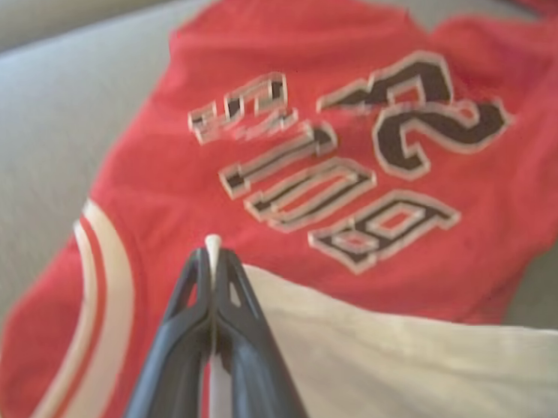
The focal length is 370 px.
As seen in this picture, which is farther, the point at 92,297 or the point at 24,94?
the point at 24,94

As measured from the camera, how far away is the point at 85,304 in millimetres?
126

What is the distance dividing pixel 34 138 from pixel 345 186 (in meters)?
0.189

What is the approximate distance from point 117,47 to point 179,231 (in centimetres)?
23.6

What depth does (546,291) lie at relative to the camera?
19.3cm

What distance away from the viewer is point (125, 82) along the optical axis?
0.257 metres

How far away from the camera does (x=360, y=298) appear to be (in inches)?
5.90

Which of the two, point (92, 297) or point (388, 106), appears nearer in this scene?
point (92, 297)

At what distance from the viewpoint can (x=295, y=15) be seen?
0.246m

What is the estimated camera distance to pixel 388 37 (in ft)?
0.761

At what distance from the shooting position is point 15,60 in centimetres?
29.2

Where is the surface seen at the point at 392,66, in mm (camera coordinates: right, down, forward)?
(63, -81, 227)

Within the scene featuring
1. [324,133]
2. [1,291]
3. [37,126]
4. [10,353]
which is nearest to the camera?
[10,353]

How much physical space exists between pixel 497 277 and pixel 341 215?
0.067m

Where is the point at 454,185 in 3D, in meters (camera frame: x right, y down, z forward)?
(0.083, -0.011, 0.194)

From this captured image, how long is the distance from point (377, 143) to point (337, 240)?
0.063 m

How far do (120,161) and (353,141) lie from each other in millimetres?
116

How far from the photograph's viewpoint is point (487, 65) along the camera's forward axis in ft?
0.782

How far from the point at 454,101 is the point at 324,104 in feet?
0.232

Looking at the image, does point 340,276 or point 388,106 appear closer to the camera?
point 340,276

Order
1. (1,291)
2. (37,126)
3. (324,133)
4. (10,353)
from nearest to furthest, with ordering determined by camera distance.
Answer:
(10,353) → (1,291) → (324,133) → (37,126)

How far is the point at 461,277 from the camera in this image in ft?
0.527

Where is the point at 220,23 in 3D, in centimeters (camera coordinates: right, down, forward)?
(-4.0, -12.6, 25.1)
